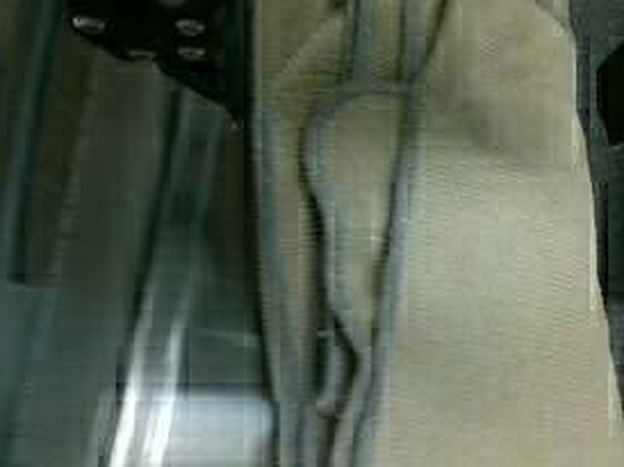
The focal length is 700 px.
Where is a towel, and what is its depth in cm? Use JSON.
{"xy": [454, 438], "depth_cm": 19.4}
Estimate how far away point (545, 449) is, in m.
0.202
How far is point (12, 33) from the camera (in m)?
0.166
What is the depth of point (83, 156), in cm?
21.0
